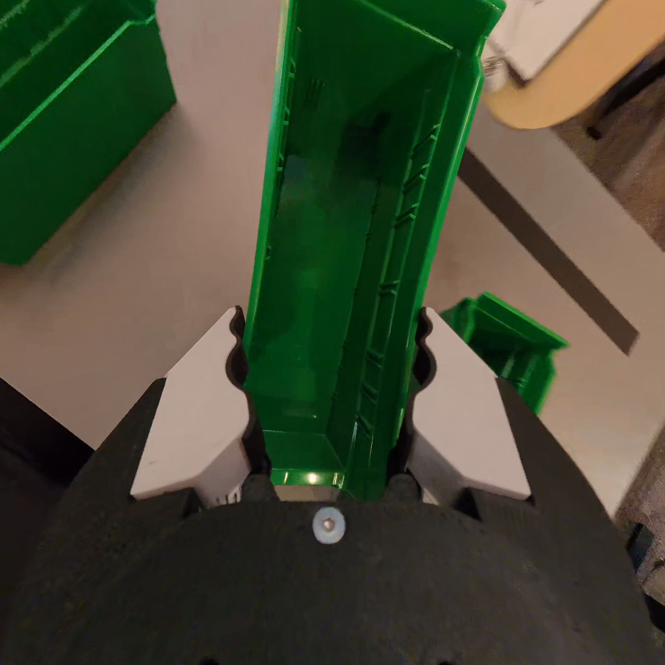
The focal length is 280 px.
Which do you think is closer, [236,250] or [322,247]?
[322,247]

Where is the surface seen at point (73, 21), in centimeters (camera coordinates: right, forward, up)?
(-26.2, 28.2, 31.5)

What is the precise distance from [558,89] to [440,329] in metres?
0.263

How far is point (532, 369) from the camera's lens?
29.0cm

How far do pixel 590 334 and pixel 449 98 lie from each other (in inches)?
17.96

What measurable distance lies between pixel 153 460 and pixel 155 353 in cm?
30.6

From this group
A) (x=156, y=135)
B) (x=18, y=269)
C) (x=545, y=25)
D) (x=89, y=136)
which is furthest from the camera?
(x=156, y=135)

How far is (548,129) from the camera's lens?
44.7 cm

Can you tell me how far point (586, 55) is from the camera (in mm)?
211

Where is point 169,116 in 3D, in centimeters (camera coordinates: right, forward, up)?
(-20.0, 34.3, 26.5)

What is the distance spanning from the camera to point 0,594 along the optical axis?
11.08 inches

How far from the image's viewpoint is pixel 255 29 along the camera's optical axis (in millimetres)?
370

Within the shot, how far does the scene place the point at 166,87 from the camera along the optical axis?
0.317 metres

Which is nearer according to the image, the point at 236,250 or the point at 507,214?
the point at 236,250

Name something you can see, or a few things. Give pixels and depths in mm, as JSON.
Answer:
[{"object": "larger green container", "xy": [72, 144], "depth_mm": 264}]

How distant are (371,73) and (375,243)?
0.347 feet

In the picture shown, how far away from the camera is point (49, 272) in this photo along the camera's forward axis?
0.308 metres

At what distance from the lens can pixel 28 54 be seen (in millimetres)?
272
